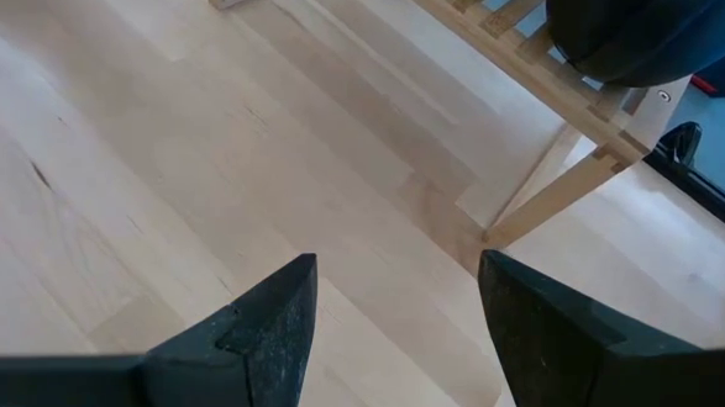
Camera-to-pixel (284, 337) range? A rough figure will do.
0.07 m
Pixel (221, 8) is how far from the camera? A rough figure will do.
0.42 m
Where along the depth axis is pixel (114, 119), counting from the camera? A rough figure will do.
0.34 m
